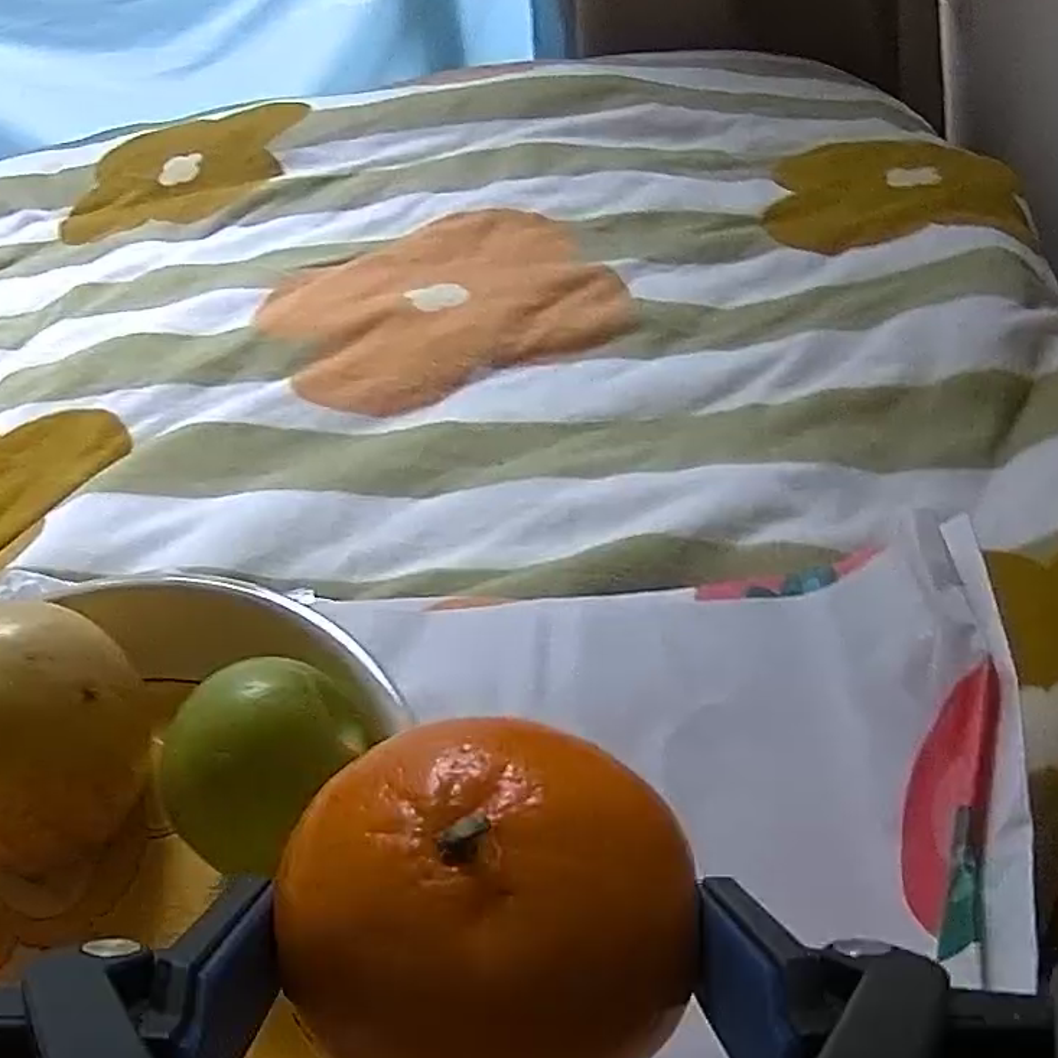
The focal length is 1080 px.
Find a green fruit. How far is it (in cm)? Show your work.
Position in the image: (250, 748)
Opposite edges: (187, 842), (316, 668)
Size in the image = √((316 − 187)² + (842 − 668)²) = 217 px
Physical size ≈ 5.2 cm
Distance from the camera = focal length × physical size ÷ size in the image = 1080 × 5.2 ÷ 217 = 25.9 cm
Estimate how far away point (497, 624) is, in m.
0.33
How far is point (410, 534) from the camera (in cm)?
64.0
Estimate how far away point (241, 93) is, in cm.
141.5
